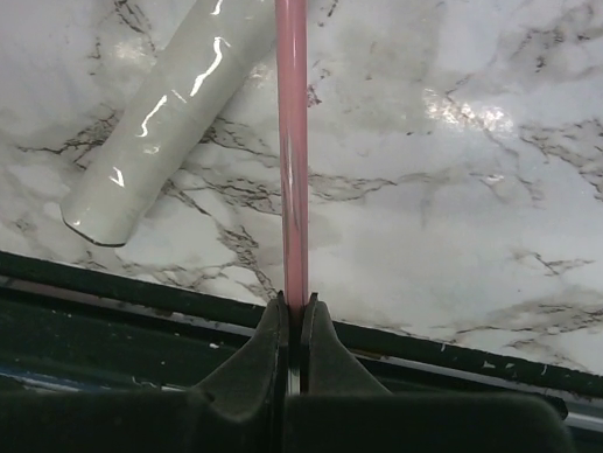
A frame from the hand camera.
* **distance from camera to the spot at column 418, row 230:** 20cm
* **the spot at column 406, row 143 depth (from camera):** 18cm
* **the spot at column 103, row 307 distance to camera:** 25cm
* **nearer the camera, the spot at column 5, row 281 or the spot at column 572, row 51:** The spot at column 572, row 51
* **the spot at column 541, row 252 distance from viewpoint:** 20cm
